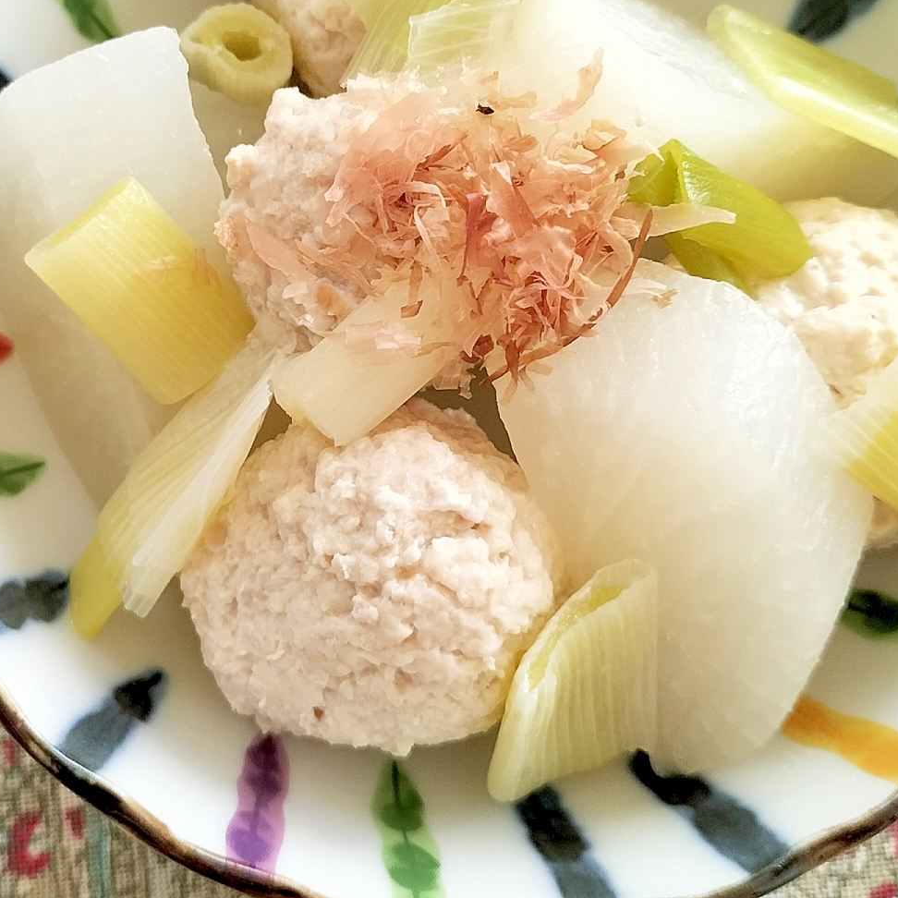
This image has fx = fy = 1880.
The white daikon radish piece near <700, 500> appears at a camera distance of 8 inches.
